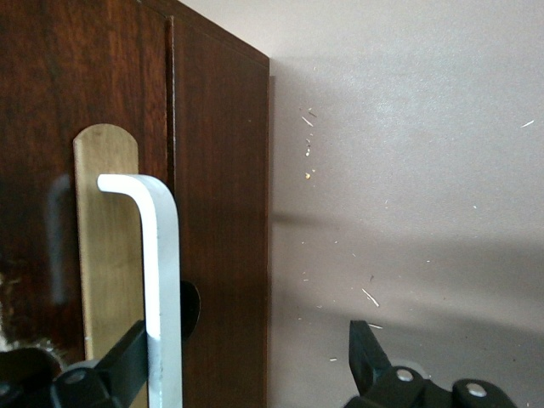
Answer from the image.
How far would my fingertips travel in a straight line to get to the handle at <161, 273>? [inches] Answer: 2.4
